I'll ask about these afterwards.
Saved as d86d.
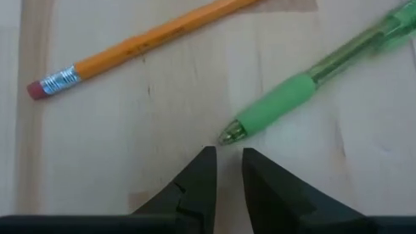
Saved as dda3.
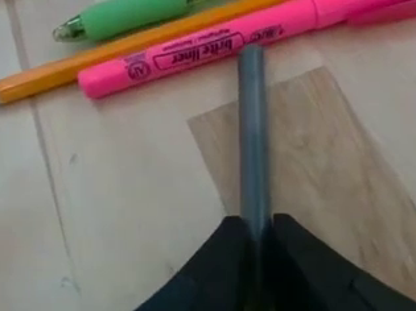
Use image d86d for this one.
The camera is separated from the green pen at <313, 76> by 11.4 centimeters.
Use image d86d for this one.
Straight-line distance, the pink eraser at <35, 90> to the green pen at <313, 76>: 11.1 centimeters.
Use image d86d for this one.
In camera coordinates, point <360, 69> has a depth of 12.3 centimeters.
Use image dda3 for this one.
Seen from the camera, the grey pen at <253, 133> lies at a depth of 9.7 centimeters.
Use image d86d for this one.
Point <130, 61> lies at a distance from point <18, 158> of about 5.7 centimeters.
